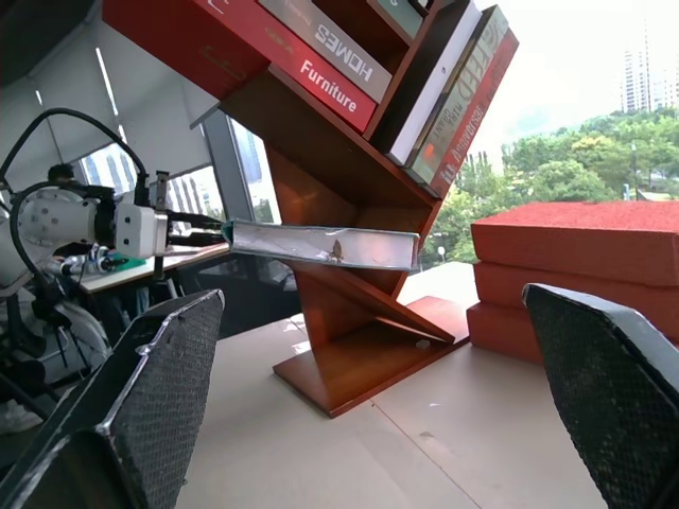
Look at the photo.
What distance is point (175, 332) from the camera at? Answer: Approx. 75mm.
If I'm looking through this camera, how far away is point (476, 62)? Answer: Approx. 413mm.
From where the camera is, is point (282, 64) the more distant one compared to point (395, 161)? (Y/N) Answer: N.
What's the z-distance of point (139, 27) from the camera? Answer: Approx. 350mm.
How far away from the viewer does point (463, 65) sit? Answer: Approx. 408mm.
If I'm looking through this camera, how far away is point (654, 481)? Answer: Approx. 61mm.
